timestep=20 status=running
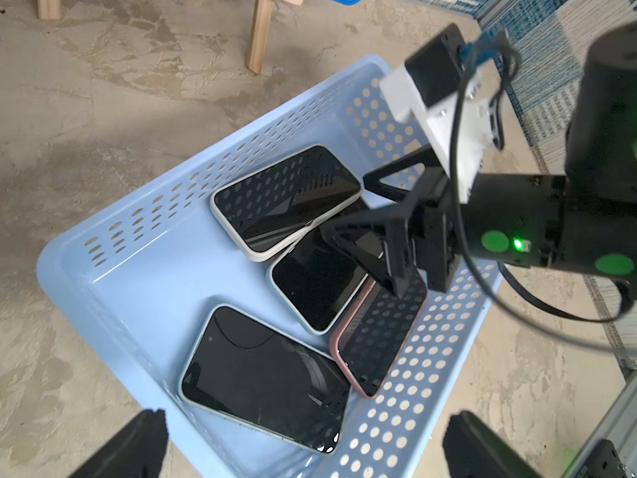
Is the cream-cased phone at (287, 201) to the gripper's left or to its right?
left
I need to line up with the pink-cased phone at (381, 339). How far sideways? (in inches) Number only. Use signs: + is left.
-3
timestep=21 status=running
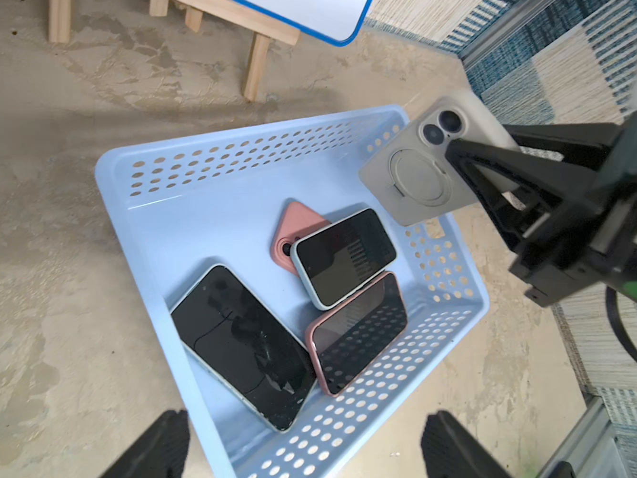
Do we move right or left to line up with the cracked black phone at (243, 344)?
left
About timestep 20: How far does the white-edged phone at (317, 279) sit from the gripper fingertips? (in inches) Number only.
8
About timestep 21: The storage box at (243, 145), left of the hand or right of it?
left
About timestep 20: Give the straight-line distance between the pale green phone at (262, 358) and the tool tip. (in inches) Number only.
7
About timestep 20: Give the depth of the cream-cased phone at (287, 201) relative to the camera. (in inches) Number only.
12
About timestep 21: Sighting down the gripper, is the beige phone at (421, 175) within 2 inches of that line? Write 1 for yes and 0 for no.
0
